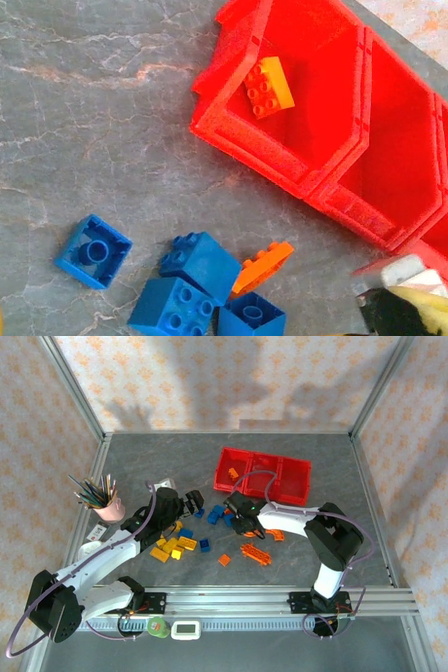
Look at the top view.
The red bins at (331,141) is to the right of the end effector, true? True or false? True
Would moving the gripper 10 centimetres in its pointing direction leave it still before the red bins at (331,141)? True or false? True
